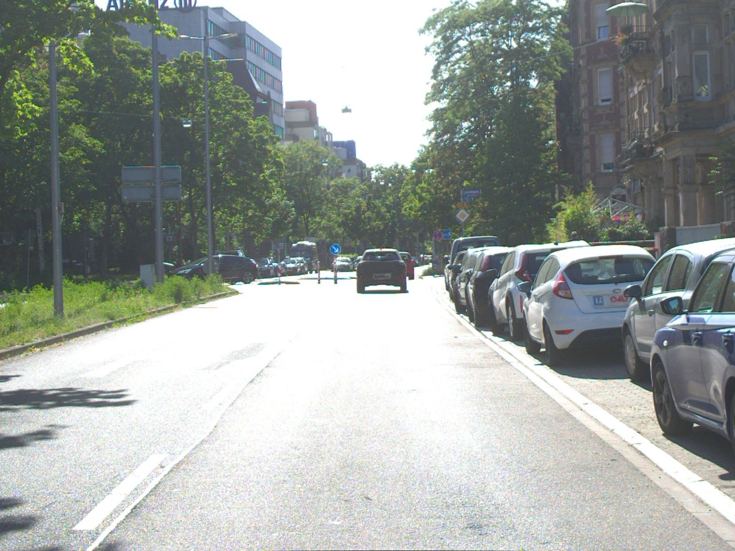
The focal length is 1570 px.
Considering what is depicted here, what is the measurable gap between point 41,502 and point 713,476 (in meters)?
4.31

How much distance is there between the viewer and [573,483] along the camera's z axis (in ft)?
33.0

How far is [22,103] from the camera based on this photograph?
2564 cm

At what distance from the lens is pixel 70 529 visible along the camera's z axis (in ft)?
27.9

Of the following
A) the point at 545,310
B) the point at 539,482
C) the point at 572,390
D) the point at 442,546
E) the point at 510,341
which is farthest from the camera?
the point at 510,341

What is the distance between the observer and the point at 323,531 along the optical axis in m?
8.44

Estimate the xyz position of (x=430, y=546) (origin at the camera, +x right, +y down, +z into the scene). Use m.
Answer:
(0.32, 1.36, 7.93)

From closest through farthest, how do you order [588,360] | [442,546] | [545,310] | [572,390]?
[442,546] → [572,390] → [588,360] → [545,310]

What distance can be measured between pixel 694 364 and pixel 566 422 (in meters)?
2.17

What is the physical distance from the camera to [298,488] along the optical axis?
9.94 meters

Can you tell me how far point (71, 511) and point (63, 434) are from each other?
3.81 m

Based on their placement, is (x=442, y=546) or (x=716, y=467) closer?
(x=442, y=546)

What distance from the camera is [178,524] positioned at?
28.6 ft

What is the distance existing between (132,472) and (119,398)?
509cm

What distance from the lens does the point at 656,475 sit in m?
10.5

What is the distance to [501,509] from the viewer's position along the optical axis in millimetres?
9147

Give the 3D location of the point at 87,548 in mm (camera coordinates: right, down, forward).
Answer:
(-1416, 1372, 7975)

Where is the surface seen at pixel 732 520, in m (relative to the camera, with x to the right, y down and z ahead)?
(2.03, 1.35, 8.74)

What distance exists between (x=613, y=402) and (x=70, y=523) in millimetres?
7438

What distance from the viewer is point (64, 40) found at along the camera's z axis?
25512 millimetres

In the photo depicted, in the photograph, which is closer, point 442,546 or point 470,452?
point 442,546

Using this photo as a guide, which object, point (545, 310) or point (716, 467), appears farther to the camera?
point (545, 310)

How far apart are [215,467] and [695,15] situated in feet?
118
